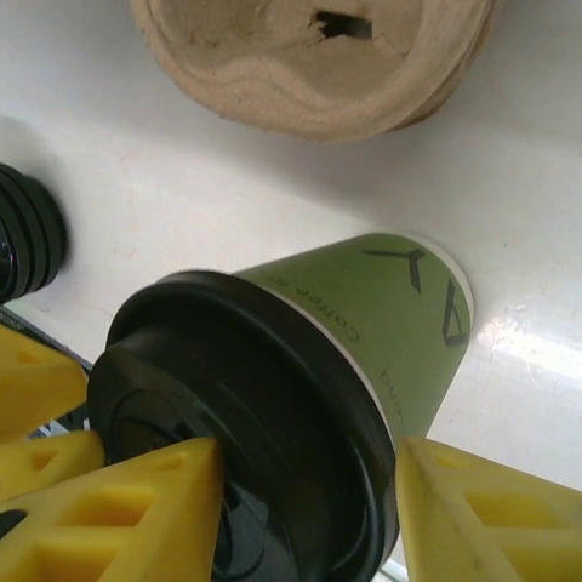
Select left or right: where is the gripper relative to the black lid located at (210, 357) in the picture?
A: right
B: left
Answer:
A
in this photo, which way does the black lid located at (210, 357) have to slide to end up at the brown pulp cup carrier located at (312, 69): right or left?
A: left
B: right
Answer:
B
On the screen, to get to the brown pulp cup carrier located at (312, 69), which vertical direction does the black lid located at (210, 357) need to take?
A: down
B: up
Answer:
B
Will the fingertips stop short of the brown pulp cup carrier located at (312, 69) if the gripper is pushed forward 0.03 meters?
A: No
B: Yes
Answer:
B
